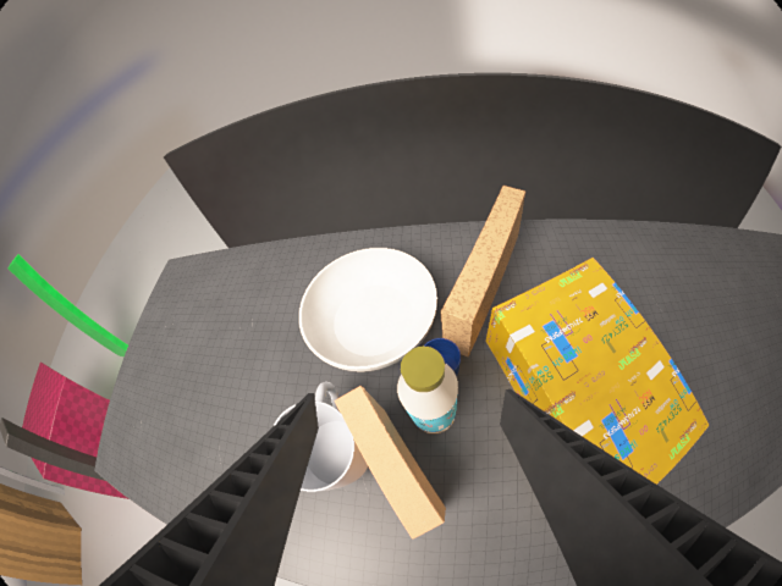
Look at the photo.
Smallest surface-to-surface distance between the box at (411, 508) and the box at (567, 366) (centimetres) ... 13 cm
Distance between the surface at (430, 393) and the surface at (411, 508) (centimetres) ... 9 cm
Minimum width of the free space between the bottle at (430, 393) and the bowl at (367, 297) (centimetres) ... 4 cm
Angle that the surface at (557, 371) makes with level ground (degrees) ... 0°
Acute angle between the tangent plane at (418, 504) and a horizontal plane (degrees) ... 0°
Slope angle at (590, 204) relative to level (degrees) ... 90°
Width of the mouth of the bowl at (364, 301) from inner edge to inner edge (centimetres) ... 17 cm
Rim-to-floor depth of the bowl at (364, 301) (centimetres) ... 4 cm
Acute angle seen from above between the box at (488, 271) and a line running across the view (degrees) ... 60°
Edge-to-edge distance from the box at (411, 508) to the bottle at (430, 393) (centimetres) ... 2 cm
